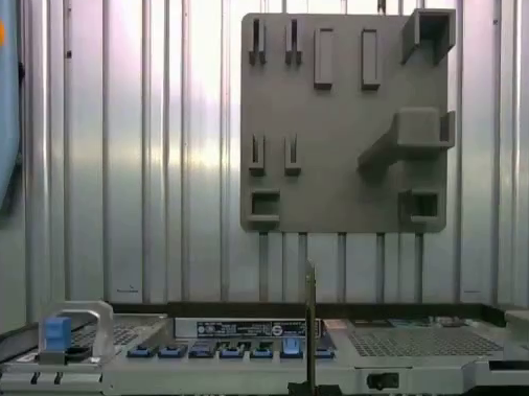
Find the true width of the grey holder tray.
Just about 0.201 m.
How far into the scene is the grey holder tray, counting from the camera?
About 0.413 m.
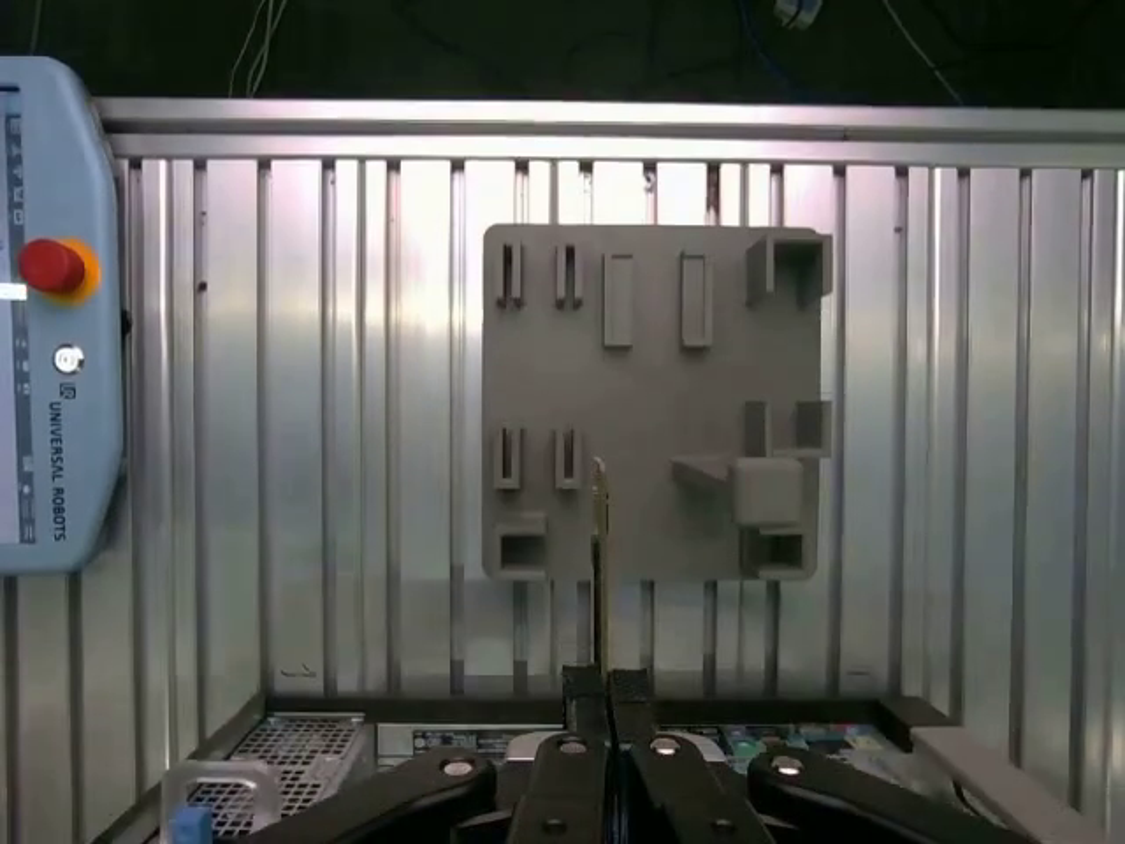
How far into the scene is the grey holder tray, counting from the camera?
About 0.426 m.
